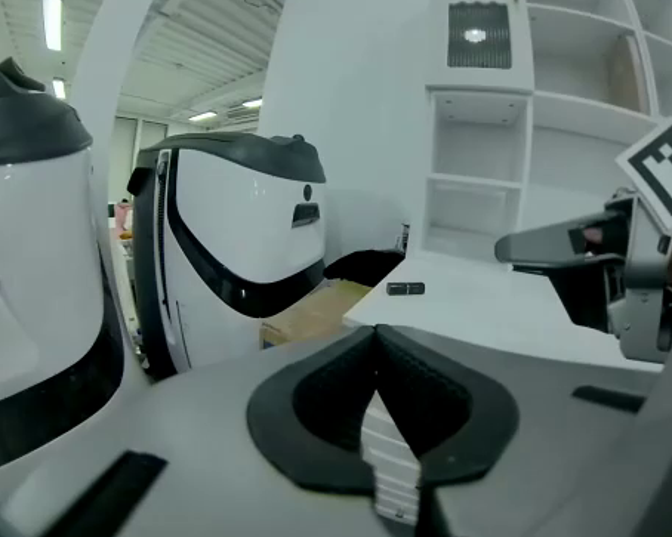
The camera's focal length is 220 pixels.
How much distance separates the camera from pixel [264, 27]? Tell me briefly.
The range from the camera to pixel [264, 27] is 142.3 cm.
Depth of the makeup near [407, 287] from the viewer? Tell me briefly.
The makeup near [407, 287] is at a depth of 40.7 cm.
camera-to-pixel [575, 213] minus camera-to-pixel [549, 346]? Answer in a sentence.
Pixel [575, 213] is more remote from the camera than pixel [549, 346] by 26.4 cm.
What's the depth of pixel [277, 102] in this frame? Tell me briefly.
The picture puts pixel [277, 102] at a depth of 102.5 cm.
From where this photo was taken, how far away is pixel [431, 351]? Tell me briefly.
The camera sees pixel [431, 351] at a depth of 8.2 cm.
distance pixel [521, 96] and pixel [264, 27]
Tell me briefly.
The 3D distance between pixel [521, 96] and pixel [264, 27] comes to 255.5 cm.
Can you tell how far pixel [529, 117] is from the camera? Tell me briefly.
From the lens, pixel [529, 117] is about 34.6 cm away.
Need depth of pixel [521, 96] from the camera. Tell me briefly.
Looking through the camera, pixel [521, 96] is about 33.3 cm away.
